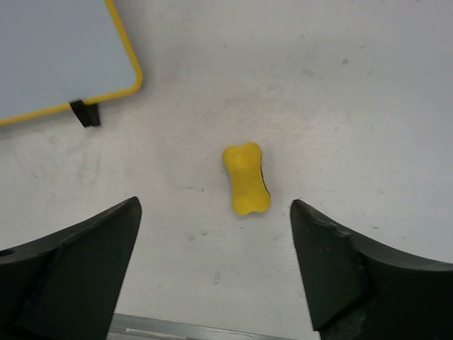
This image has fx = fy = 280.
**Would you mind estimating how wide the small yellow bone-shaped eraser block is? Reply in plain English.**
3.3 cm or so.

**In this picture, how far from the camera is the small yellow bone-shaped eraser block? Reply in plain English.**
It's 28.0 cm away.

